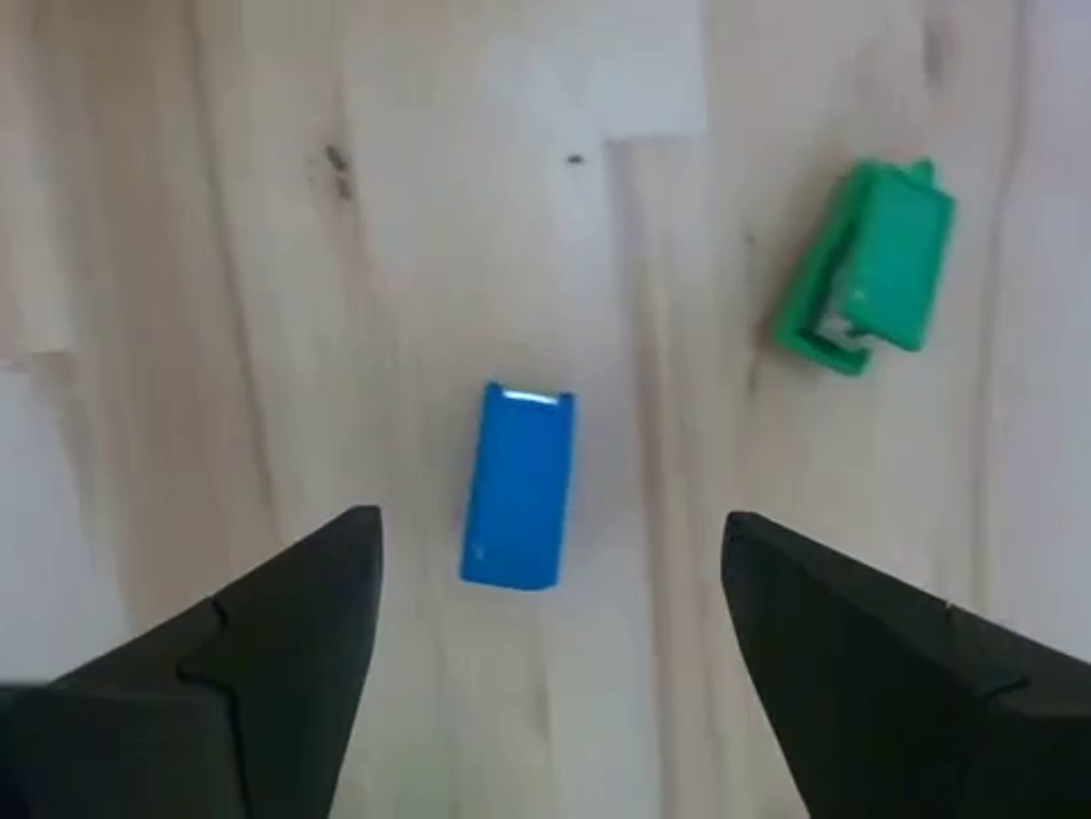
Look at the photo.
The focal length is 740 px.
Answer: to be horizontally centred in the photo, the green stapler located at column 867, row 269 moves left.
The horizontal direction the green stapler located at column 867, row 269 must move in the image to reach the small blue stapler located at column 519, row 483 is left.
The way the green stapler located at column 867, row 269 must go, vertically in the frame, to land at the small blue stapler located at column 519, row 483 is down.
